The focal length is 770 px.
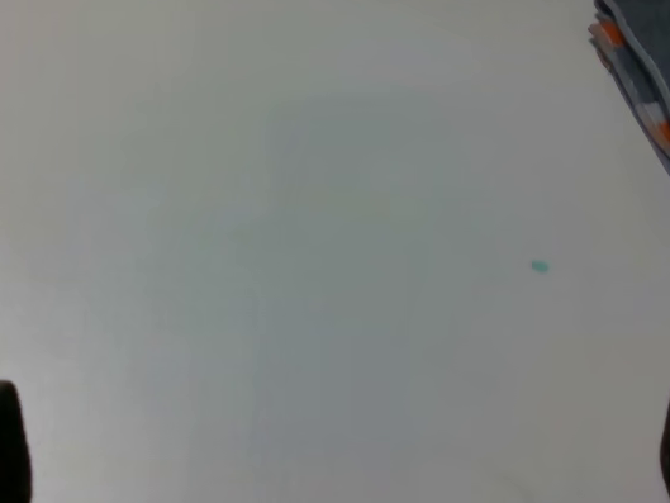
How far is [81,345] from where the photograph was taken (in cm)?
34.5

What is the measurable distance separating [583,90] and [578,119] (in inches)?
0.86

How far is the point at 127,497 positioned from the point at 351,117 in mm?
224

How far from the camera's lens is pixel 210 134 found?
1.334 feet

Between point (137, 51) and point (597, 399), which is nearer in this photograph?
point (597, 399)

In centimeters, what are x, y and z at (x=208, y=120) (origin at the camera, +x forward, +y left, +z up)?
(41.1, 6.8, 7.0)

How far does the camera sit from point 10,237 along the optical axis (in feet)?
1.20

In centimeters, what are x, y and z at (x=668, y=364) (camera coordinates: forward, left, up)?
(37.3, -15.6, -5.3)

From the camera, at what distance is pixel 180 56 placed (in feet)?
1.41

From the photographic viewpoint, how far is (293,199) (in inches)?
15.52

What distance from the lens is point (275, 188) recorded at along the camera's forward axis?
1.299 feet

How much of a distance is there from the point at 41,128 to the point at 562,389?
0.29 meters

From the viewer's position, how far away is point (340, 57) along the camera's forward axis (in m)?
0.44

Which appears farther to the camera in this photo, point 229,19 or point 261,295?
point 229,19

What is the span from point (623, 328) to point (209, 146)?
226 mm

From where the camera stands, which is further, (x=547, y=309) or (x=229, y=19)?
(x=229, y=19)

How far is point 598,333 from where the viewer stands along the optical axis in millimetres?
379

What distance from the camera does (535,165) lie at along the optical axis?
1.385ft

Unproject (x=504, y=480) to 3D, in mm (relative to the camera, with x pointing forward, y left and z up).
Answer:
(340, -73, -98)

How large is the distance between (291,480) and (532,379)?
121 millimetres

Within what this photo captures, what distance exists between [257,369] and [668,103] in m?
0.26
